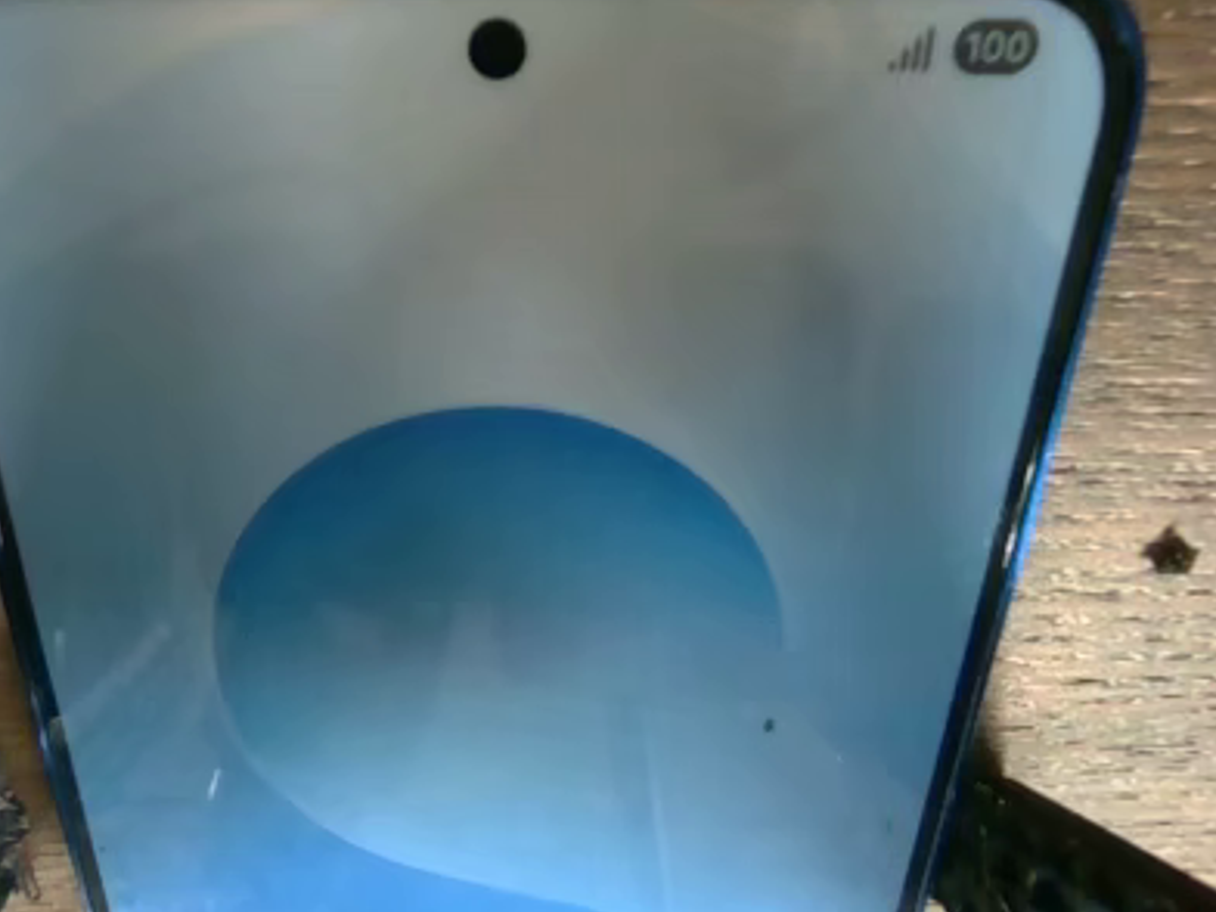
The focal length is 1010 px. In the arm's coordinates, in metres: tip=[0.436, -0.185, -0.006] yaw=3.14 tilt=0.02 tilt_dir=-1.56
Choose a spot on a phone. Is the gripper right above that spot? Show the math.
Phone: pixel (507, 277)
Where the gripper would land: (481, 823)
Error right in the image ≈ 0.002 m
Error up in the image ≈ 0.054 m
Image right, in the arm's axes = (cos(yaw), sin(yaw)) = (cos(3.14), sin(3.14)) = (-1.000, 0.002)
Image up, in the arm's axes = (-sin(yaw), cos(yaw)) = (-0.002, -1.000)
Move = error right × image right + error up × image up = 0.002 × (-1.000, 0.002) + 0.054 × (-0.002, -1.000) = (-0.002, -0.054) m
New position = tip + move = (0.436, -0.185) + (-0.002, -0.054) = (0.434, -0.239) m
Length of the move = √((-0.002)² + (-0.054)²) = 0.054 m
Lined up (within 0.02 m)? 0.054 ≥ 0.02, so no
